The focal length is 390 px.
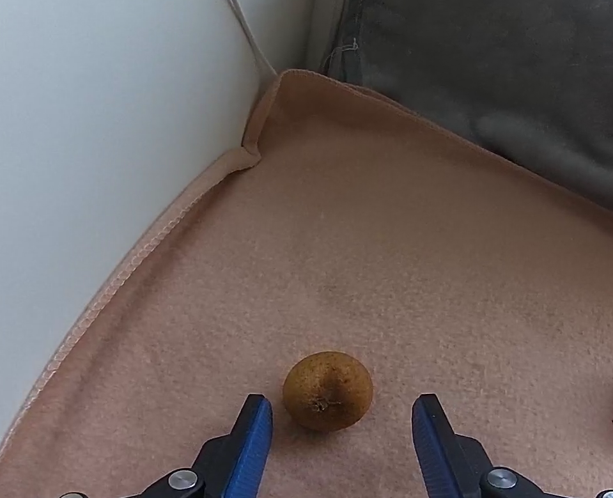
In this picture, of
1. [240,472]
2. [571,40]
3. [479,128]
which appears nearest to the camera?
[240,472]

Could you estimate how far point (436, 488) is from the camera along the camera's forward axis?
0.076 metres

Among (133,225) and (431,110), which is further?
(431,110)

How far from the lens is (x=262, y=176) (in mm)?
224

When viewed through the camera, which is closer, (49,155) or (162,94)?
(49,155)

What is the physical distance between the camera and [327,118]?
0.813ft

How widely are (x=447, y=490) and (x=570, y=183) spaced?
267mm

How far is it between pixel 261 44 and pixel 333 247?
0.424 feet

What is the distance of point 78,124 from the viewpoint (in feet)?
0.352

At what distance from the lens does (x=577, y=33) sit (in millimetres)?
191

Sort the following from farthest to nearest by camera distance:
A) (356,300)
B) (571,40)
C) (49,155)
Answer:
(571,40)
(356,300)
(49,155)

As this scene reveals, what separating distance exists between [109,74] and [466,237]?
0.191m

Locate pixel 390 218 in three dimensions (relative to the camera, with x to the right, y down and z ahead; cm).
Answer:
(4.6, -1.7, 21.1)

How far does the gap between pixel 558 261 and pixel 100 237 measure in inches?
9.59

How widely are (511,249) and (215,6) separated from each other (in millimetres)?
202

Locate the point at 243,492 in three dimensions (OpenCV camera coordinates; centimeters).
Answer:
(-1.5, 5.2, 7.3)

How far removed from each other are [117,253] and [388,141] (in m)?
0.185

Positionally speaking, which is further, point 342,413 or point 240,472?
point 342,413

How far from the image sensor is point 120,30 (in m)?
0.107

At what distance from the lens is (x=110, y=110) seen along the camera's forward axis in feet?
0.392

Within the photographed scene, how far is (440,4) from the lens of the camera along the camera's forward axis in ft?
0.732

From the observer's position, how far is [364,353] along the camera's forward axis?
5.80 inches

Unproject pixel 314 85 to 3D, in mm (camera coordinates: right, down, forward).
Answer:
(3, -104, 235)
